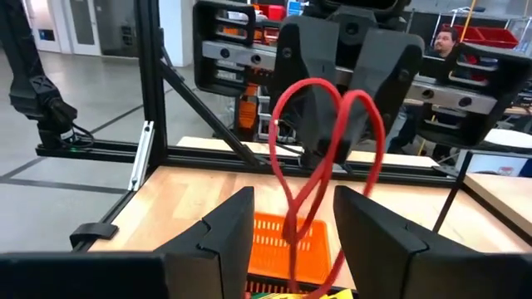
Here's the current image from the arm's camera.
The left/right gap between the gripper fingers and the orange tray seen at (268, 261) measures 0.9 cm left.
Depth-wise, along the approach, the orange tray seen at (268, 261) lies in front of the fingers by 21.3 cm.
